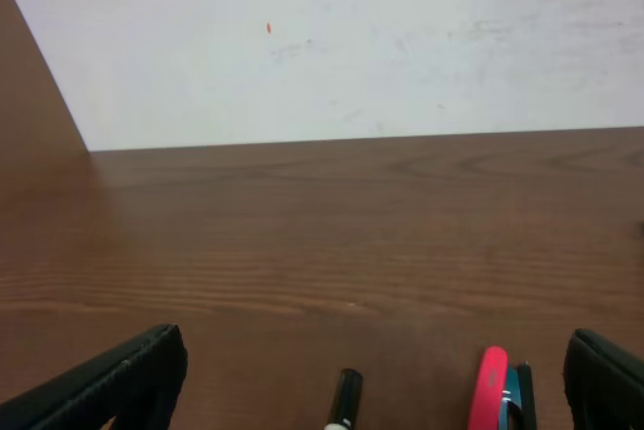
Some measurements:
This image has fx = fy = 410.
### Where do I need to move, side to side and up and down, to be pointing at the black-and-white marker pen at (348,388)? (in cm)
left 1.3 cm, down 14.3 cm

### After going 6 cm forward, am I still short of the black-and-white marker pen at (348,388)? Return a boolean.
true

